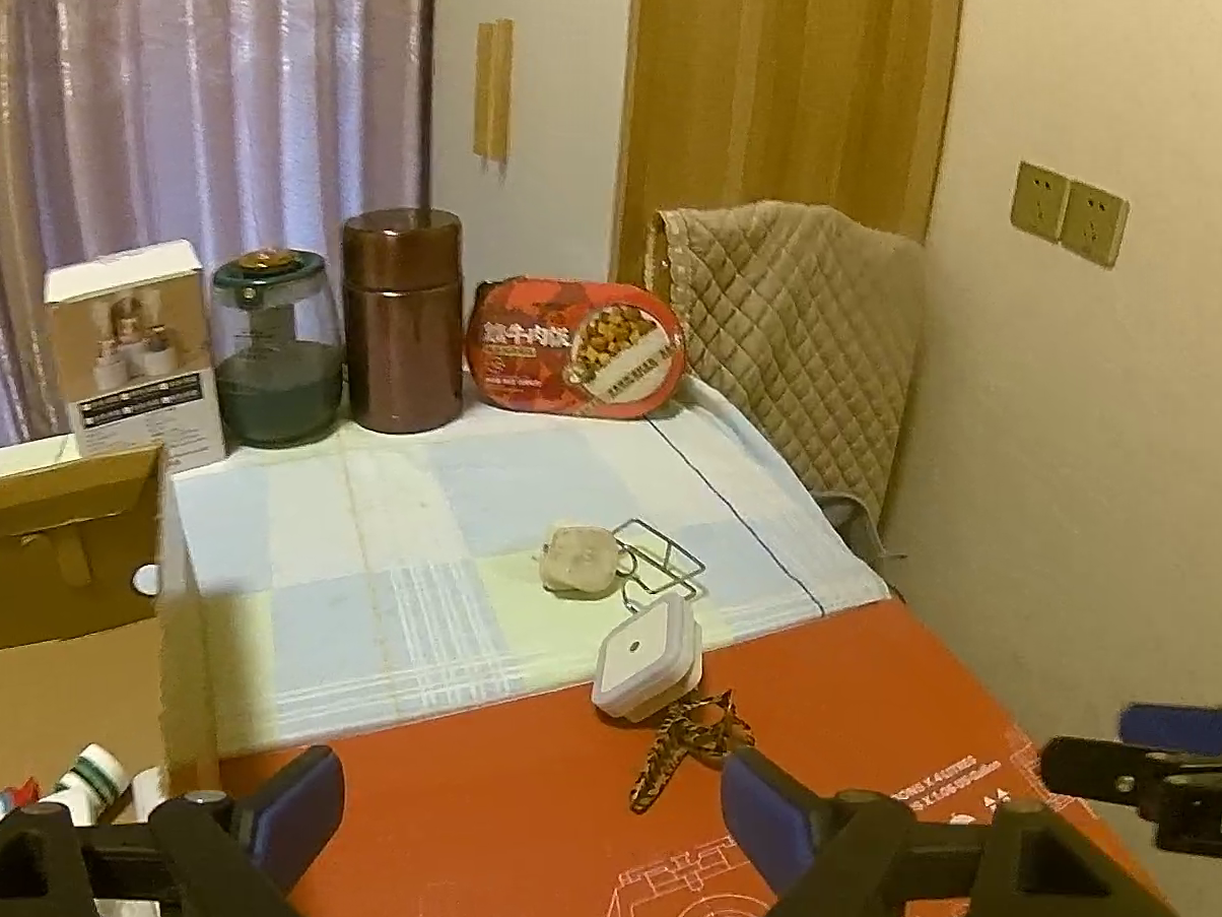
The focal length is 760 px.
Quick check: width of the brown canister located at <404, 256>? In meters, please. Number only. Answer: 0.105
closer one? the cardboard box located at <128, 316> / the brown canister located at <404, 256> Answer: cardboard box
